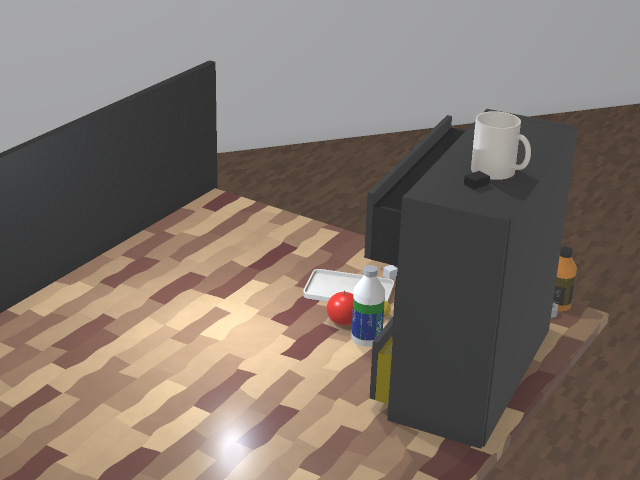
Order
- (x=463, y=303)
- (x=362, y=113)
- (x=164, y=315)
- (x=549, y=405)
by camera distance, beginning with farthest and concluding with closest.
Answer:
(x=362, y=113), (x=549, y=405), (x=164, y=315), (x=463, y=303)

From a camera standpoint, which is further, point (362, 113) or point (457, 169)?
point (362, 113)

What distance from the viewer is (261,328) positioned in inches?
101.33

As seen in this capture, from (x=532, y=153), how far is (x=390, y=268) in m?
0.633

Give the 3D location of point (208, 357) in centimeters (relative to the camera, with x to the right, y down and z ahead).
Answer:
(-23.8, 25.1, 246.8)

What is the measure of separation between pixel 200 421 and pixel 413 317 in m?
0.475

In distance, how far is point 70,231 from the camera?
2727 millimetres

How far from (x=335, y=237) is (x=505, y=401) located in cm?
79.7

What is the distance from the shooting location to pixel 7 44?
16.761 feet

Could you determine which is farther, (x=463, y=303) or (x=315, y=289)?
(x=315, y=289)

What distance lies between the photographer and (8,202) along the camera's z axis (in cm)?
252.3

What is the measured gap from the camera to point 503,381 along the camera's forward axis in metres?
2.252

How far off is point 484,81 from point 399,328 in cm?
405.2

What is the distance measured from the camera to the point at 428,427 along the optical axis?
88.70 inches

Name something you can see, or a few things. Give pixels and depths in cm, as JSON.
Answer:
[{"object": "bottle", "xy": [565, 279], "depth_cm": 263.3}]

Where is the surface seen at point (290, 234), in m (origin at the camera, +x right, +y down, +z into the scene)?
(-0.076, -0.014, 2.970)

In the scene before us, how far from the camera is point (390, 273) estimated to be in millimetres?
2770

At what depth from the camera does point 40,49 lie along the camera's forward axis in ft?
16.959
